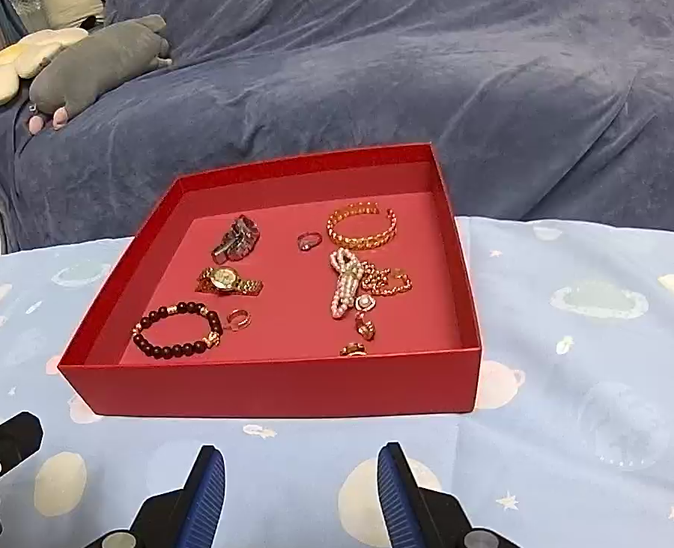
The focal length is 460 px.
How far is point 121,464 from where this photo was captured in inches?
9.10

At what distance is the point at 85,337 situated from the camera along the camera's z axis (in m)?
0.263

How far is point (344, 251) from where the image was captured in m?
0.339

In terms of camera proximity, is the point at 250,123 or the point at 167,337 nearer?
the point at 167,337

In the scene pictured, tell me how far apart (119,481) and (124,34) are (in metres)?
1.235

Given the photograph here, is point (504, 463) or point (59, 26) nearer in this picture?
point (504, 463)

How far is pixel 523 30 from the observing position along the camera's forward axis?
2.848 ft

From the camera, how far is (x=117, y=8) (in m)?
1.265

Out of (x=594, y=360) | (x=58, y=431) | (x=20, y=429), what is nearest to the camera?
(x=20, y=429)

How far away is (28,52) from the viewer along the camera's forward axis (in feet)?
3.255

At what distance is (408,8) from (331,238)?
872mm

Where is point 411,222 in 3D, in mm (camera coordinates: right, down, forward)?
(61, -43, 376)

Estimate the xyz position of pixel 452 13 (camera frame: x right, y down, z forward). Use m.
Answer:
(0.279, -0.621, 0.940)

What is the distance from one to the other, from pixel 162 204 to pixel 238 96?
1.751 feet

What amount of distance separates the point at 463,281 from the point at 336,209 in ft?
0.618

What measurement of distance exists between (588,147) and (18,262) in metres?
0.866

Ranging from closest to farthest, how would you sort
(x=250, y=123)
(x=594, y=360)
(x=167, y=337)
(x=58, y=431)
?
(x=594, y=360), (x=58, y=431), (x=167, y=337), (x=250, y=123)

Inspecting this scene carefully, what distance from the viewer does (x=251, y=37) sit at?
1.107m

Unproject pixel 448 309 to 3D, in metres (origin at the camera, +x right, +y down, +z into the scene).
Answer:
(0.073, 0.022, 0.292)

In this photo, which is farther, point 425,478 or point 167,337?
point 167,337

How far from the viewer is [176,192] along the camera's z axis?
409 mm

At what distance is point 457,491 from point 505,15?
1.064 m

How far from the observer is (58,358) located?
0.314 metres
